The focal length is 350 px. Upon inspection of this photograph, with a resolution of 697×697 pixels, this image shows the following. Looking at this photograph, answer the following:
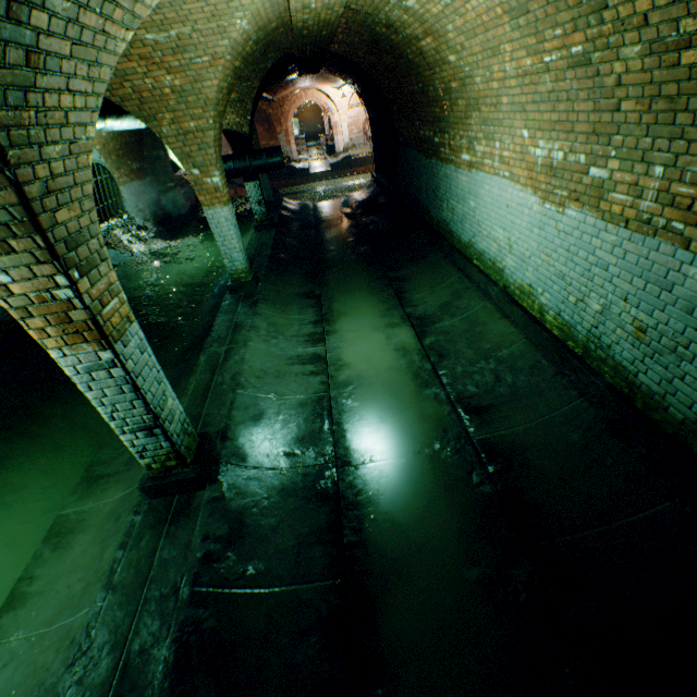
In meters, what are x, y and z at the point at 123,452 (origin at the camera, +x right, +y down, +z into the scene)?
(-3.06, 1.42, 4.74)

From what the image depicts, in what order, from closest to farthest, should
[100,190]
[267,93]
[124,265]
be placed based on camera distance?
[100,190] → [124,265] → [267,93]

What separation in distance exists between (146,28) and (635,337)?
6.64 meters

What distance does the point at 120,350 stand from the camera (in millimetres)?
2828

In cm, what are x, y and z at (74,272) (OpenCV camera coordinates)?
(-189, -52, 241)

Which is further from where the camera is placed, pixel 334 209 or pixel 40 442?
pixel 334 209

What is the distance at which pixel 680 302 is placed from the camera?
2844 millimetres

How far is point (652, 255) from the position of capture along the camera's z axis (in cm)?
300

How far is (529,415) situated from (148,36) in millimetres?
6784

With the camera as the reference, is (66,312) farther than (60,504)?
No

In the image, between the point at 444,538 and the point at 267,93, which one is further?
the point at 267,93

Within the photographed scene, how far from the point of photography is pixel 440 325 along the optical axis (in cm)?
621

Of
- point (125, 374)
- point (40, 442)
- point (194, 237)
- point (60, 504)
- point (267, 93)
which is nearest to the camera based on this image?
point (125, 374)

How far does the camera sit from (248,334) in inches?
246

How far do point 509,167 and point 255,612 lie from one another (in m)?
6.02

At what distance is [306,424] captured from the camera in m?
4.72

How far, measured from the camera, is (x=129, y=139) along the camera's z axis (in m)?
12.9

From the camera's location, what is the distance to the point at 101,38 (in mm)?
2256

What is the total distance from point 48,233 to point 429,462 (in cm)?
402

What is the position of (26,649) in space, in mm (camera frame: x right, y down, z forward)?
(-2752, 2575, 2980)

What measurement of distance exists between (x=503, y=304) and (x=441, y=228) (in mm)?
3444

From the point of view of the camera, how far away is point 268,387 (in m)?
5.27

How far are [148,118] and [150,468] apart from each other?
551 cm
